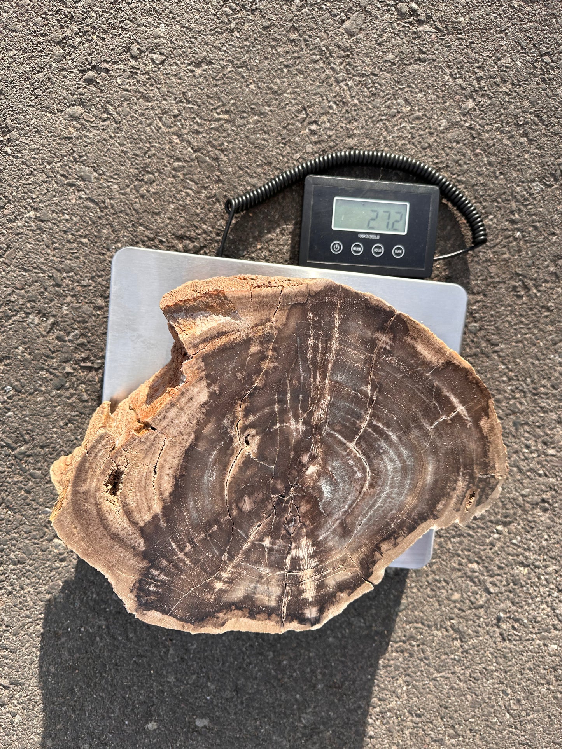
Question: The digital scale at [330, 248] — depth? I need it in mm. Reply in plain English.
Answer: Relative to the camera, the digital scale at [330, 248] sits at a depth of 507 mm.

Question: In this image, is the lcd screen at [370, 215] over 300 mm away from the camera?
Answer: yes

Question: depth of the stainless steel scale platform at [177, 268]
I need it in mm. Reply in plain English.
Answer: The camera is separated from the stainless steel scale platform at [177, 268] by 472 mm.

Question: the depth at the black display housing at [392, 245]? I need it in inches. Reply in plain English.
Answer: Measured from the camera, the black display housing at [392, 245] is 19.9 in away.

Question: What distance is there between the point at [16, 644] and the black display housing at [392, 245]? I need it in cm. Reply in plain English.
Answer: A string stretched from the point at [16, 644] to the black display housing at [392, 245] would measure 54.0 cm.

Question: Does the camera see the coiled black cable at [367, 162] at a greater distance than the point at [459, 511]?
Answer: yes

